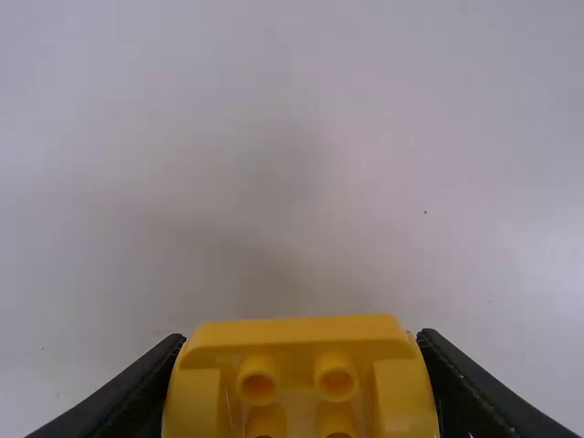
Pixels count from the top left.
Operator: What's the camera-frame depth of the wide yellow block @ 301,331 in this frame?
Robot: 79 mm.
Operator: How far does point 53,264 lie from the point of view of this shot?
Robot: 124 mm.
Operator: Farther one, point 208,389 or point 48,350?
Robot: Point 48,350.
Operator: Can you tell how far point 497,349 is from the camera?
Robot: 139 mm.
